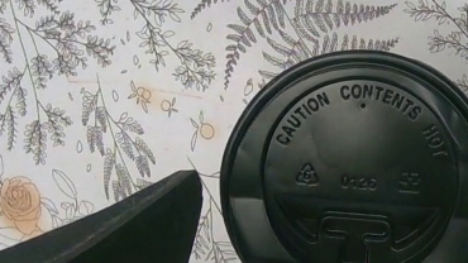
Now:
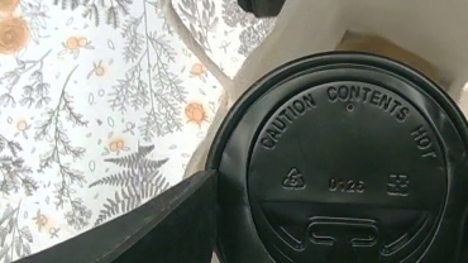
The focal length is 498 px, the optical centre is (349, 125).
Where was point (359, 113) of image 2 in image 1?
moved
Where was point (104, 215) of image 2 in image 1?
[235, 53]
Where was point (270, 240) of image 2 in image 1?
moved
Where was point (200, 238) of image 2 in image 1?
on the gripper
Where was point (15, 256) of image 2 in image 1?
[129, 161]
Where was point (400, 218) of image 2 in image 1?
moved
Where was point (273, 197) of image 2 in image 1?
moved
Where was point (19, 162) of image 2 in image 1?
[68, 20]
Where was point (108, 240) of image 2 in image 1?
on the gripper
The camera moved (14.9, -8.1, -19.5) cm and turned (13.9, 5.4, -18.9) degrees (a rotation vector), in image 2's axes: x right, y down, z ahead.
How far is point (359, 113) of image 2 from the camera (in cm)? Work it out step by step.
In image 1: it moved, so can't triangulate
Depth by eye ≈ 14.4 cm
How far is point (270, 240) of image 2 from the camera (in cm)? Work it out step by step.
In image 1: it moved, so can't triangulate
Depth by eye ≈ 14.4 cm
